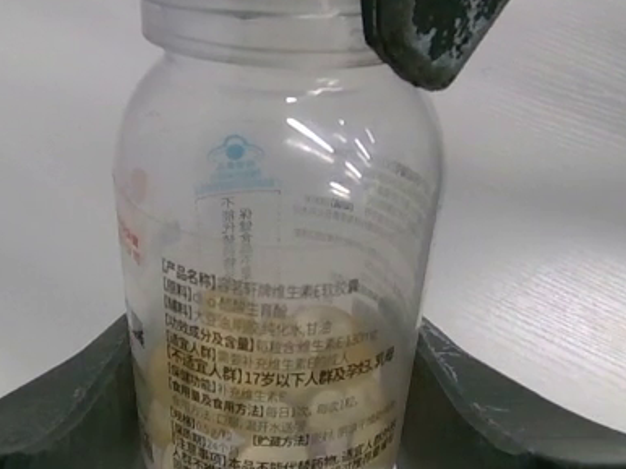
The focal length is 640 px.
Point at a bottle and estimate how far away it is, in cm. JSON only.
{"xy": [278, 161], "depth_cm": 7.9}
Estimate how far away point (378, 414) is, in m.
0.106
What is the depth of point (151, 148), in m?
0.087
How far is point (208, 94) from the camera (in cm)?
8.0
